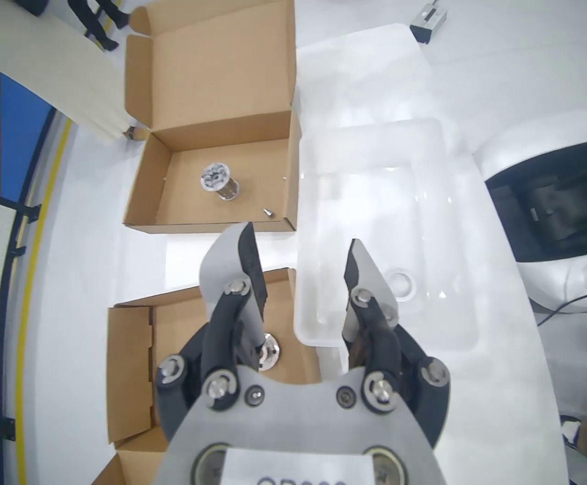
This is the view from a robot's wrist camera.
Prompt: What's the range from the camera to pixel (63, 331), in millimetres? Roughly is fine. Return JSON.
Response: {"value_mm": 1084}

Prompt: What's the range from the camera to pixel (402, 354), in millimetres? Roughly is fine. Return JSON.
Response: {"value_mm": 76}

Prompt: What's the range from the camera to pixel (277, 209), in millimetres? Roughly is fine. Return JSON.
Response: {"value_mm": 402}

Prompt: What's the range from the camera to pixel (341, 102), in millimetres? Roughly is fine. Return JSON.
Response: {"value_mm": 435}

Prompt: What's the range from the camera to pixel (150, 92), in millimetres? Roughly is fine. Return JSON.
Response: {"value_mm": 434}

